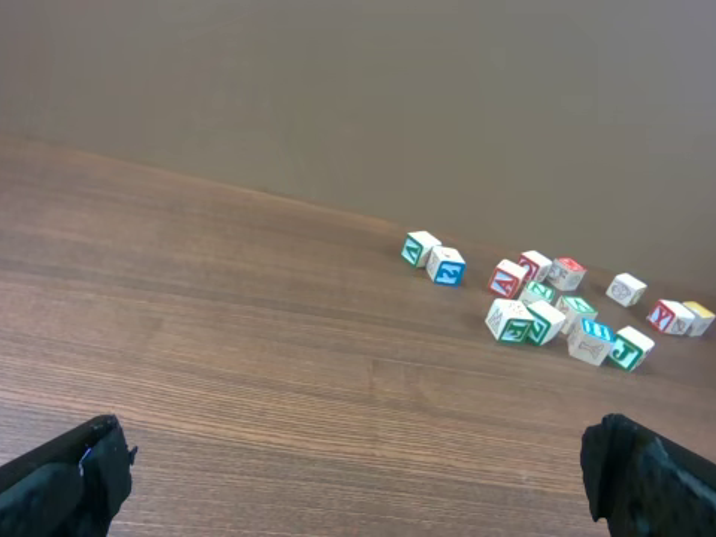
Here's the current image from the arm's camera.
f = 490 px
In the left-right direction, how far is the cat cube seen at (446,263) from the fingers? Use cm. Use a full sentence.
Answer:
The side-to-side move that centers the gripper on the cat cube seen at (446,263) is 8.8 cm right.
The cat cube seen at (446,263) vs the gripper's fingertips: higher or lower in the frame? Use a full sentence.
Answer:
The cat cube seen at (446,263) is higher in the frame.
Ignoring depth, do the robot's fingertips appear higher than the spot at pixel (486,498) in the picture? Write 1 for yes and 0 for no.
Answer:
1.
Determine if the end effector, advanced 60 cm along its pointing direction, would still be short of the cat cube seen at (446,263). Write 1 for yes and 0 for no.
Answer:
0
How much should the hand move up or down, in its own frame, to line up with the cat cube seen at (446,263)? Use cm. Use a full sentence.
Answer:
The gripper's vertical error to the cat cube seen at (446,263), expressed in its own frame, is 14.8 cm down.
